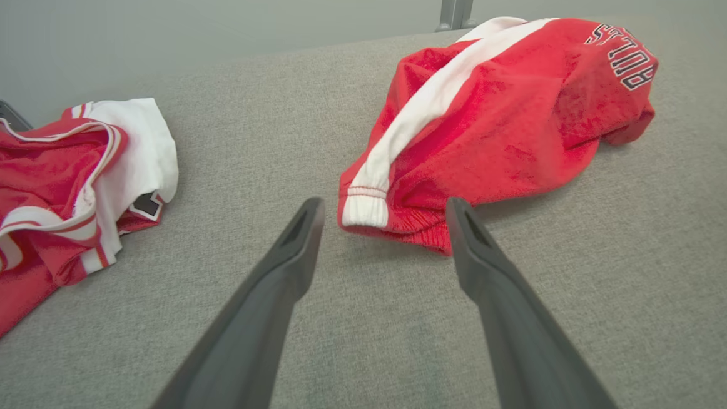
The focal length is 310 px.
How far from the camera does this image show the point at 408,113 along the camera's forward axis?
15.7 cm

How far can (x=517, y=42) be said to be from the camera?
0.700 feet

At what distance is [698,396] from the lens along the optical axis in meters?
0.146

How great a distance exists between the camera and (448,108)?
0.564ft

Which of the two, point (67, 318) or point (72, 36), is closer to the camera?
point (67, 318)

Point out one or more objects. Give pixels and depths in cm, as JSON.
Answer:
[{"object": "garment", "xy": [501, 118], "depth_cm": 17.0}, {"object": "jersey", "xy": [51, 174], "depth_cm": 19.2}]

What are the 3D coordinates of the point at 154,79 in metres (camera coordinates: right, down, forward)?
(-0.251, -0.151, 0.365)

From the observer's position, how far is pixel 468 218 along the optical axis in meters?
0.091

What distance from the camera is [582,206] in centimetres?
20.2

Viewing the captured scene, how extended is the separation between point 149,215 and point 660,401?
32.0 centimetres

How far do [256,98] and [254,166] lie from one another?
9.7 centimetres

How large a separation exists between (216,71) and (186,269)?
0.257 m

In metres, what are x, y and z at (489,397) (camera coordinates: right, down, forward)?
(0.063, 0.097, 0.153)

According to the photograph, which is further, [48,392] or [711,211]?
[711,211]

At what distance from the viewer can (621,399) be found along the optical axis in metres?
0.148

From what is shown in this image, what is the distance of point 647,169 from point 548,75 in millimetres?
115

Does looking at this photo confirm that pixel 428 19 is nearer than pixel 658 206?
No

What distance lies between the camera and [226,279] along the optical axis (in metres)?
0.191
